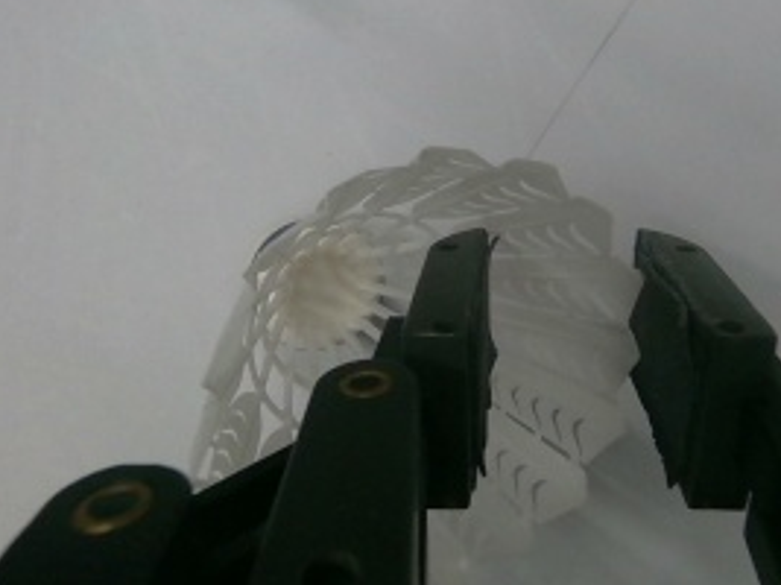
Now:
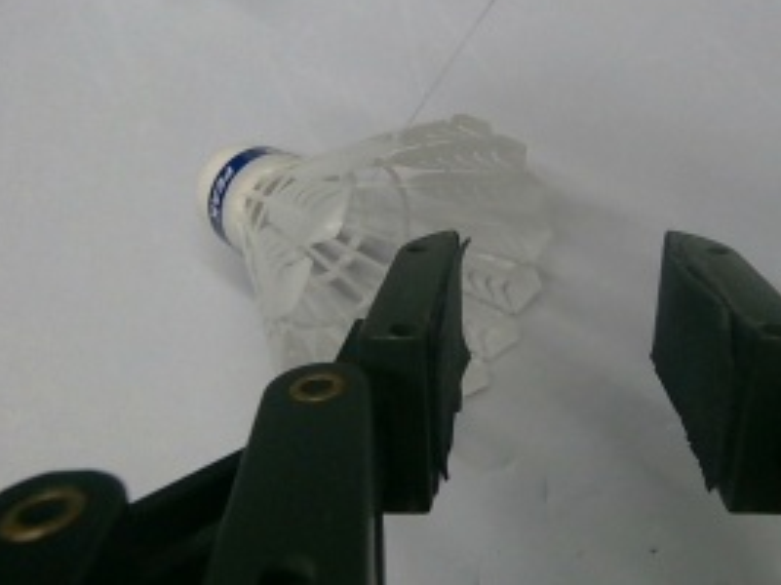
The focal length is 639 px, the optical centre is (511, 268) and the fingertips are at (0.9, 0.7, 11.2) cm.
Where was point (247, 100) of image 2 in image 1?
[313, 136]
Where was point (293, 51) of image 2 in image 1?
[368, 76]
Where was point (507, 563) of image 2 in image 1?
out of view
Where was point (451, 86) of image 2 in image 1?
[558, 143]
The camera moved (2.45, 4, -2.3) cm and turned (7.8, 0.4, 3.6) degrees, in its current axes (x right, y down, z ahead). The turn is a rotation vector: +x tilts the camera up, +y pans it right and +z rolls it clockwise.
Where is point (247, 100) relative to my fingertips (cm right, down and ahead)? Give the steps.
Same point in image 1: (313, 136)
Lens distortion: small
With the camera's turn undone = (313, 136) rotated by (-7.8, -0.4, -3.6) degrees = (306, 237)
Parallax in y = 237 − 100 = 137 px
Pixels from centre = 237 − 268 = -31 px
Depth = (focal length × move down − pixels from centre × move ahead) ÷ parallax = (639 × 4 − (-31) × (-2.3)) ÷ 137 = (2556 − 71.3) ÷ 137 = 2484.7 ÷ 137 = 18.1 cm
Right of the camera = (x − centre x) × depth ÷ focal length = (247 − 511) × 18.1 ÷ 639 = -7.5 cm
Down from the camera = (y − centre y) × depth ÷ focal length = (100 − 268) × 18.1 ÷ 639 = -4.8 cm
Offset = (right, down, depth) − fingertips = (-7.5, -4.8, 18.1) − (0.9, 0.7, 11.2) = (-8.4, -5.5, 6.9) cm
Between the fingers? no
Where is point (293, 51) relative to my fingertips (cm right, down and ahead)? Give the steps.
Same point in image 1: (368, 76)
Lens distortion: small
With the camera's turn undone = (368, 76) rotated by (-7.8, -0.4, -3.6) degrees = (359, 176)
Parallax in y = 176 − 51 = 125 px
Pixels from centre = 176 − 268 = -92 px
Depth = (focal length × move down − pixels from centre × move ahead) ÷ parallax = (639 × 4 − (-92) × (-2.3)) ÷ 125 = (2556 − 211.6) ÷ 125 = 2344.4 ÷ 125 = 18.8 cm
Right of the camera = (x − centre x) × depth ÷ focal length = (293 − 511) × 18.8 ÷ 639 = -6.4 cm
Down from the camera = (y − centre y) × depth ÷ focal length = (51 − 268) × 18.8 ÷ 639 = -6.4 cm
Offset = (right, down, depth) − fingertips = (-6.4, -6.4, 18.8) − (0.9, 0.7, 11.2) = (-7.3, -7.1, 7.6) cm
Between the fingers? no
